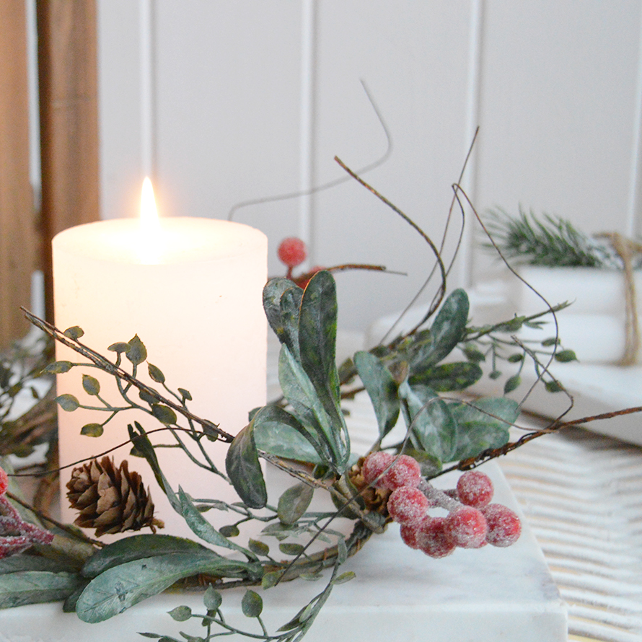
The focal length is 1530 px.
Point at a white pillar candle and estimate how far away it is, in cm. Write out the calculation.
Pixel: (174, 327)
Edges: (152, 203), (167, 530)
Apparent size = sqrt((167 - 152)^2 + (530 - 203)^2) = 327 px
Actual size: about 10.4 cm
Distance = focal length * actual size / apparent size = 1530 * 10.4 / 327 = 48.7 cm
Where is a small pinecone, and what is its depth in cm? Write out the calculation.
Pixel: (110, 498)
Edges: (71, 475), (162, 526)
Apparent size = sqrt((162 - 71)^2 + (526 - 475)^2) = 104 px
Actual size: about 3.2 cm
Distance = focal length * actual size / apparent size = 1530 * 3.2 / 104 = 47.1 cm
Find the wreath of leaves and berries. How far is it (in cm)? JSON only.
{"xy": [271, 436], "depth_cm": 43.4}
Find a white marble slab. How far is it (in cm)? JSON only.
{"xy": [342, 628], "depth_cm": 47.2}
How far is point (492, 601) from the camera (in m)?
0.473
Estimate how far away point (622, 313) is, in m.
0.702
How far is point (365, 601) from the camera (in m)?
0.473
